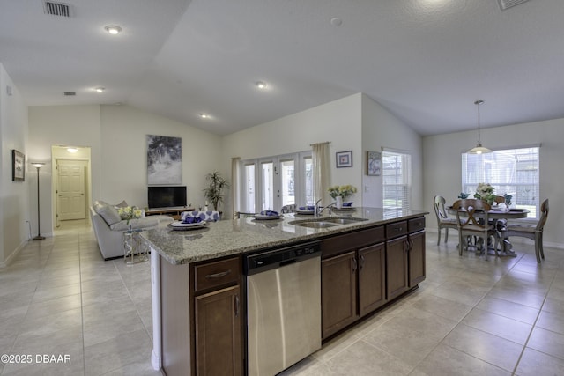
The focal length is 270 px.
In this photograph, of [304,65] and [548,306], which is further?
[304,65]

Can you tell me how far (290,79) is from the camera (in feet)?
15.2

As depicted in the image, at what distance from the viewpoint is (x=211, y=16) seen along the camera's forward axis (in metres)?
3.35

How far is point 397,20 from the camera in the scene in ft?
9.68

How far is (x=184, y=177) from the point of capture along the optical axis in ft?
27.2

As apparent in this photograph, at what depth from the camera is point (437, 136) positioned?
6.46m

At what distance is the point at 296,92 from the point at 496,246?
173 inches

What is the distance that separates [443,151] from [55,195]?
11304 millimetres

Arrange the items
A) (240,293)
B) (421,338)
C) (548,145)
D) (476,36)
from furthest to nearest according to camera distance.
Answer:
(548,145) → (476,36) → (421,338) → (240,293)

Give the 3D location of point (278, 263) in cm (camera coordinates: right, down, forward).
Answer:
(-2, 47, 167)

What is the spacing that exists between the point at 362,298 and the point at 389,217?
0.83 meters

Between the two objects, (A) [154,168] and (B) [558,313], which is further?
(A) [154,168]

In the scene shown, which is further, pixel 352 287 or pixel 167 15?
pixel 167 15

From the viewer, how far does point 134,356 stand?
1976mm

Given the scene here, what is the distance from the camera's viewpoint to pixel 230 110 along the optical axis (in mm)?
6535

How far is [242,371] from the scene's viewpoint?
1535mm

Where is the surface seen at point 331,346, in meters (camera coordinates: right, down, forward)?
(0.38, 1.20, 2.04)

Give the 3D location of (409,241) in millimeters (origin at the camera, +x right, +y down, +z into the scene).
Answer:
(1367, 577, 2893)

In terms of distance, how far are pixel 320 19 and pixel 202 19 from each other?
153 cm

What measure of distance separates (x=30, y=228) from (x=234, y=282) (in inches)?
281

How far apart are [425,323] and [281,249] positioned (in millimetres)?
1653

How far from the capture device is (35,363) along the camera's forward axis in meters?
1.89

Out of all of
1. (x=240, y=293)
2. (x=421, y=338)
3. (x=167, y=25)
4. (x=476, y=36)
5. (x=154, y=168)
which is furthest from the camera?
(x=154, y=168)
